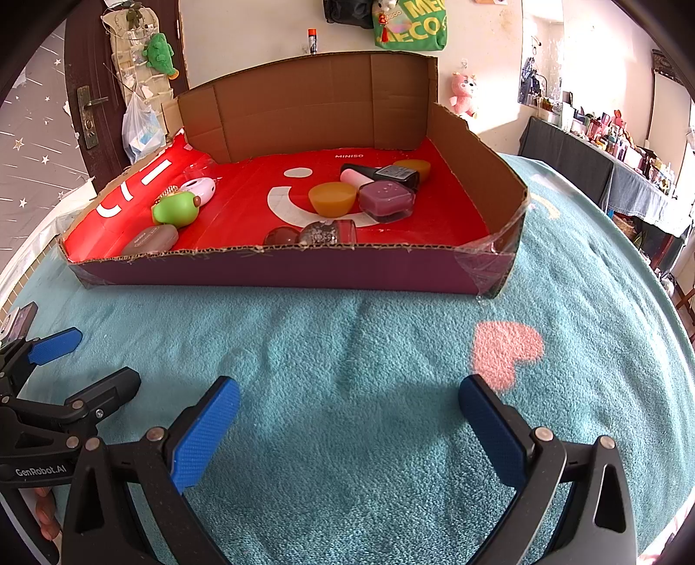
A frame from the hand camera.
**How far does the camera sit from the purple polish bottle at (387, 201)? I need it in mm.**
~180 millimetres

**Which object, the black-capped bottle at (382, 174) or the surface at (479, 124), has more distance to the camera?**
The surface at (479, 124)

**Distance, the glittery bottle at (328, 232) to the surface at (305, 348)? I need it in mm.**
~63 millimetres

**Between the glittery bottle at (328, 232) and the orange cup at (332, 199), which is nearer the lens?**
The glittery bottle

